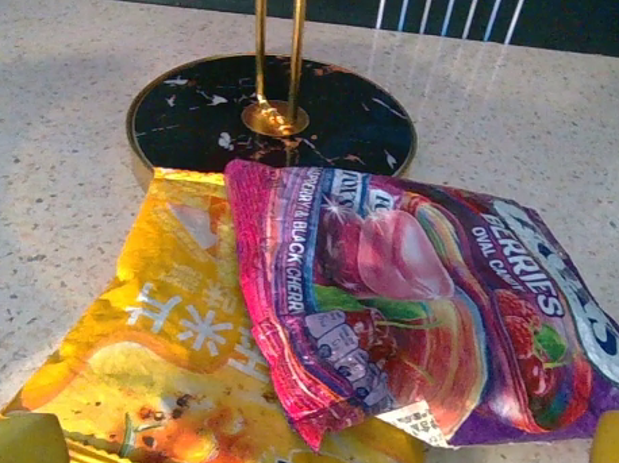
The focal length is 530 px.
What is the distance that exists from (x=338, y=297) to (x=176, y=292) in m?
0.05

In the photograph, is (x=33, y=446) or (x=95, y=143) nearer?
(x=33, y=446)

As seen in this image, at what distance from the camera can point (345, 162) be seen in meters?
0.26

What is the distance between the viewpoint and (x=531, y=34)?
44.5cm

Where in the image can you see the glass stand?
[270,118]

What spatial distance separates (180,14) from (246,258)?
30.8 centimetres

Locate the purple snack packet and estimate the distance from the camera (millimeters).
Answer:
[426, 309], 159 millimeters

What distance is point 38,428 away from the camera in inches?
3.38

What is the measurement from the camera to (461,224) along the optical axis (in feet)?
0.67

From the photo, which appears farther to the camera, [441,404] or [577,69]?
[577,69]

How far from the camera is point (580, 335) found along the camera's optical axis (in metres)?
0.17

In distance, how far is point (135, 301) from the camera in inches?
6.65

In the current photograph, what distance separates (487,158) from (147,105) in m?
0.20

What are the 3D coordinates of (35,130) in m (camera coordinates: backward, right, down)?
(-0.294, -0.150, -0.056)

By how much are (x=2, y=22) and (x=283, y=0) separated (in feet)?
0.68

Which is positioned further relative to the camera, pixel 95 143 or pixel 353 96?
pixel 353 96

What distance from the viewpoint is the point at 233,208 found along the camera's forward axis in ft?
0.69

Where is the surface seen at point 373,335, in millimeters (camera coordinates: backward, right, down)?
(-150, 18, 30)

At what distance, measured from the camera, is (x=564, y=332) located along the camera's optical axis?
6.78 inches
